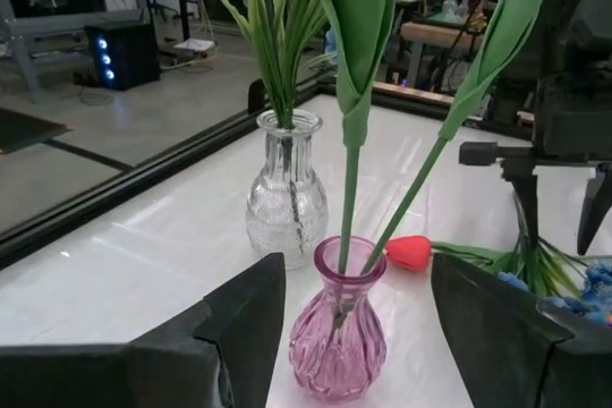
the pink vase at pixel [339, 332] alignment move from the gripper's centerline:
0.1 inches to the left, 3.1 inches down.
fingertips to the pink vase at pixel [339, 332] along approach axis:
2.8 inches.
